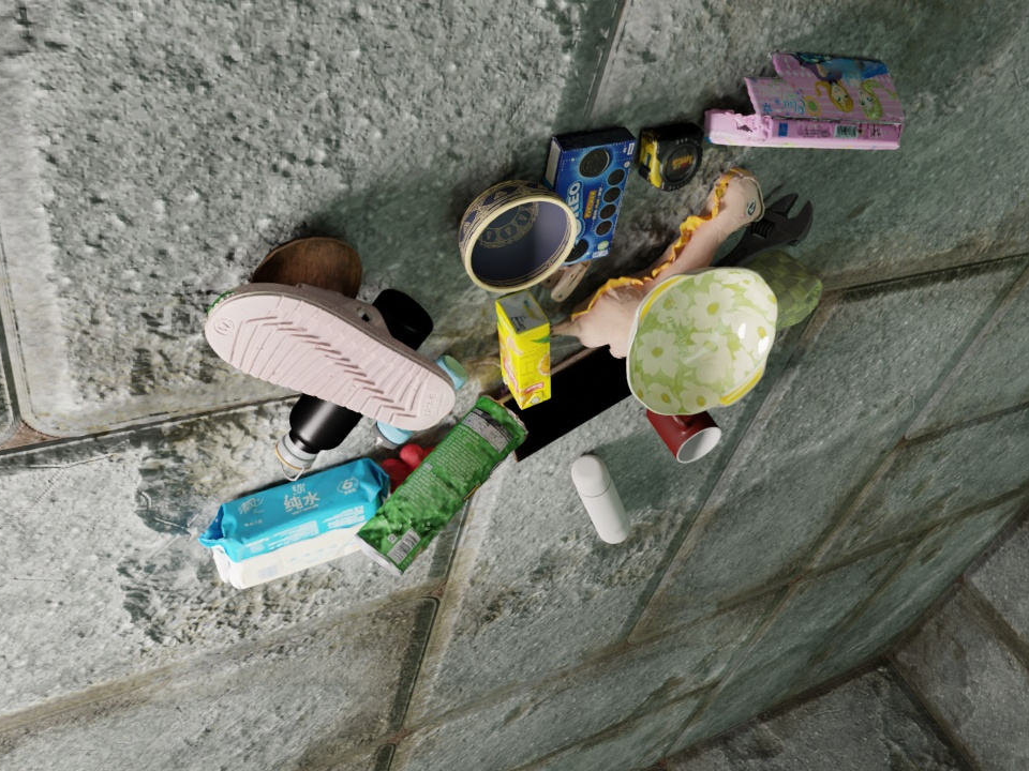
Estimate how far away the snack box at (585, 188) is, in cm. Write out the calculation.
Opposite edges: (594, 129), (572, 265)
Real size across the view ≈ 13.6 cm
Size in pixels = sqrt((594 - 572)^2 + (265 - 129)^2) = 138 px
Focal length ≈ 980 px
Distance from the camera = focal length * real size / size in pixels = 980 * 13.6 / 138 = 96.6 cm
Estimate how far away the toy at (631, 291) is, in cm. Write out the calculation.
Opposite edges: (585, 347), (761, 187)
Real size across the view ≈ 26.4 cm
Size in pixels = sqrt((761 - 585)^2 + (347 - 187)^2) = 238 px
Distance from the camera = focal length * real size / size in pixels = 980 * 26.4 / 238 = 108.7 cm
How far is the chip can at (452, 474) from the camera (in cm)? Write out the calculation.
Opposite edges: (509, 409), (374, 559)
Real size across the view ≈ 22.9 cm
Size in pixels = sqrt((509 - 374)^2 + (559 - 409)^2) = 202 px
Distance from the camera = focal length * real size / size in pixels = 980 * 22.9 / 202 = 111.1 cm
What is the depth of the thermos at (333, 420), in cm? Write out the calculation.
Opposite edges: (415, 299), (285, 470)
Real size across the view ≈ 21.5 cm
Size in pixels = sqrt((415 - 285)^2 + (470 - 299)^2) = 215 px
Distance from the camera = focal length * real size / size in pixels = 980 * 21.5 / 215 = 98.0 cm
